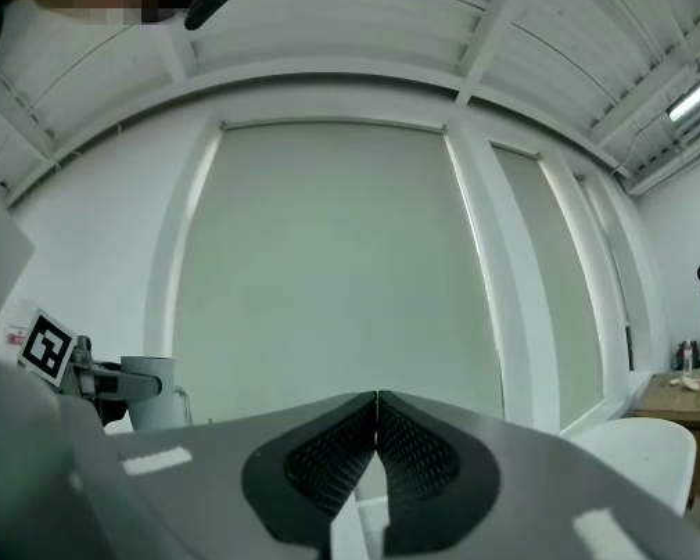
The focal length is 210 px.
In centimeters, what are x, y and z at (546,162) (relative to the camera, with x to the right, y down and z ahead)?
(175.4, -113.2, 129.8)

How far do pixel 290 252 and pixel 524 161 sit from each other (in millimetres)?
2019

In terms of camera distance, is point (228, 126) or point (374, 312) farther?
point (228, 126)

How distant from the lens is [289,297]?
2.942ft

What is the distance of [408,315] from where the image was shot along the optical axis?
0.893m

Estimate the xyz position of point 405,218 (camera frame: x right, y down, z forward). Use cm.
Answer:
(28.3, -32.6, 105.0)

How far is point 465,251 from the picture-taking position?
39.83 inches

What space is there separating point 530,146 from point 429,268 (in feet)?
5.563

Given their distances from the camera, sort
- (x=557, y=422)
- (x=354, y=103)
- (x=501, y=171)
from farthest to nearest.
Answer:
(x=354, y=103)
(x=501, y=171)
(x=557, y=422)

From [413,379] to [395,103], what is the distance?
1.660m

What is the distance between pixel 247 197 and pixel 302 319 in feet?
2.351

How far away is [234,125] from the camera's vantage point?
1.209 m

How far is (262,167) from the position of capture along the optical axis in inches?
44.03

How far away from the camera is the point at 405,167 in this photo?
1168 millimetres

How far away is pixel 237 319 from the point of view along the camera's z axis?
0.859 meters

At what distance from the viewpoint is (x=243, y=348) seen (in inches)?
32.37

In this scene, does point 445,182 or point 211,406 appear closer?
point 211,406

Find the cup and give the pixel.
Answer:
(157,413)
